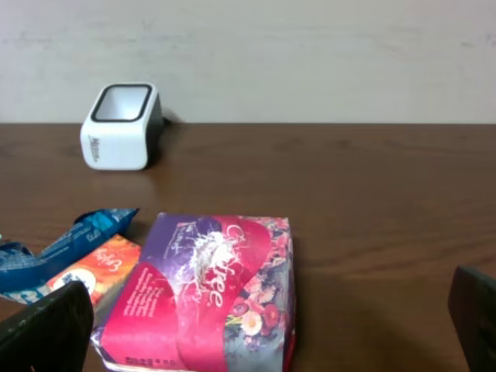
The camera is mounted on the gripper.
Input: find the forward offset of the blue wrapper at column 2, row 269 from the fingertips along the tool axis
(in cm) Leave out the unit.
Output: 14.5
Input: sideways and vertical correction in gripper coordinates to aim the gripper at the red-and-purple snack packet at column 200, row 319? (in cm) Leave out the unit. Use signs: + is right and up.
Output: (-3.8, -9.9)
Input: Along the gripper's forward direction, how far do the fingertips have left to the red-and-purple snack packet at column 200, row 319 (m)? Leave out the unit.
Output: 0.089
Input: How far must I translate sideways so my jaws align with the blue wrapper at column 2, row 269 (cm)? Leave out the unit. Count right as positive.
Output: -20.1
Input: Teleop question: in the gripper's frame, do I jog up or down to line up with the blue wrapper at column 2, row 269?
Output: down
